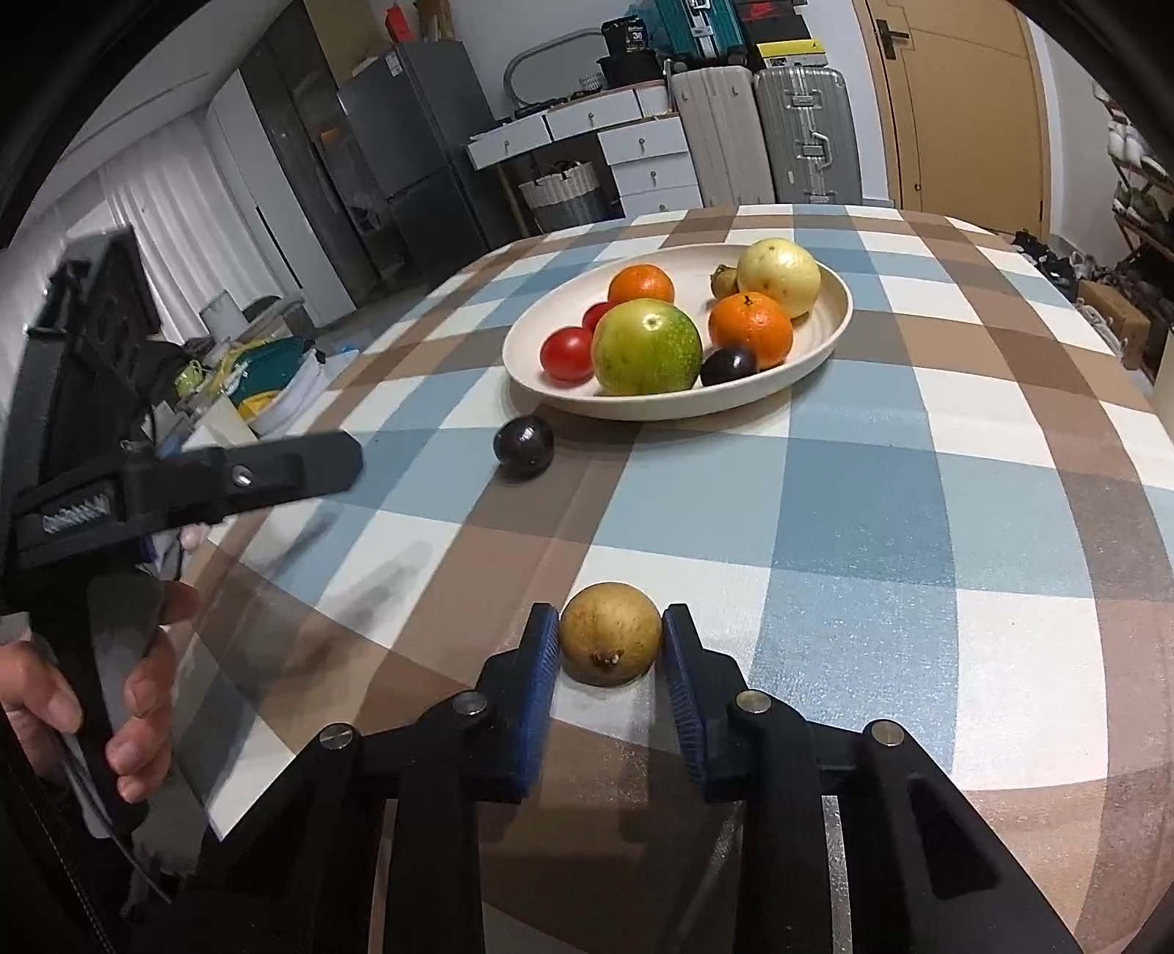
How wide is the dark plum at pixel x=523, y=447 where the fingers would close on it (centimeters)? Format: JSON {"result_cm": 2.9}
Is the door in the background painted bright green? No, it is light tan.
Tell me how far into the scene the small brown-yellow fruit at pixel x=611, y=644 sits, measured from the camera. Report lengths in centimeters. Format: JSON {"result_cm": 11.9}
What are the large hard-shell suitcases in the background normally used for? They are normally used for carrying clothes and belongings when travelling.
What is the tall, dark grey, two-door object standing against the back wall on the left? A refrigerator.
